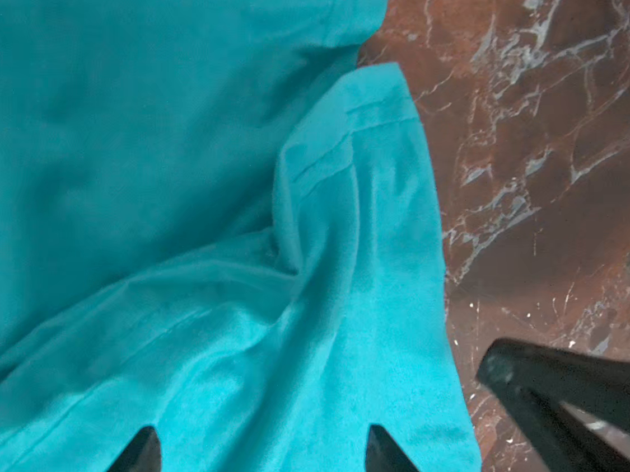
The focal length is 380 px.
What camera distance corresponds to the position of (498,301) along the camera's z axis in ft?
0.666

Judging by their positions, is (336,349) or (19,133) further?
(336,349)

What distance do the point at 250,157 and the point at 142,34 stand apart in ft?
0.154

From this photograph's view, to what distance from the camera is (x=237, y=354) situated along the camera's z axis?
130 millimetres

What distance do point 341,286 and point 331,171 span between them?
3.8 cm

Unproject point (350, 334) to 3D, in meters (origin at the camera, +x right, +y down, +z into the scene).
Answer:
(0.012, 0.035, 0.146)

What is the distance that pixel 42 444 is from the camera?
0.108 m

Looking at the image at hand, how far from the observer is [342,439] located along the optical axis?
152 mm

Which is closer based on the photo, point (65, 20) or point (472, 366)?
point (65, 20)

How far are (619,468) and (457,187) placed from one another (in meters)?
0.107

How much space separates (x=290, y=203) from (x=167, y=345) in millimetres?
59

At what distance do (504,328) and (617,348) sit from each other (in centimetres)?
9.7

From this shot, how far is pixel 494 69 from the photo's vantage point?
171 mm

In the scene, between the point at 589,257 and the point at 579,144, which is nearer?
the point at 579,144

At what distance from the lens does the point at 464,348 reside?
7.84 inches

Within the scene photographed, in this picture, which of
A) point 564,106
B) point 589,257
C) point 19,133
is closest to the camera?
point 19,133

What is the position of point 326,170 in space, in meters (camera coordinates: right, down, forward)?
(0.003, -0.021, 0.132)

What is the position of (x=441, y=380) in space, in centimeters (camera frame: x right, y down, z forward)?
(5.2, 5.7, 17.0)

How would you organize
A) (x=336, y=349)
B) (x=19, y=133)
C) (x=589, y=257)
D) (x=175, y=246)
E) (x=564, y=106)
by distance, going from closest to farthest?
(x=19, y=133) < (x=175, y=246) < (x=336, y=349) < (x=564, y=106) < (x=589, y=257)

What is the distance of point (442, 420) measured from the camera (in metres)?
0.176

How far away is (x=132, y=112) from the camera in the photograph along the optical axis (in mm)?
107

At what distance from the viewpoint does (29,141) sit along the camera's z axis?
0.315ft

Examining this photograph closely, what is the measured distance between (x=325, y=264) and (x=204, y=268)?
0.042 m
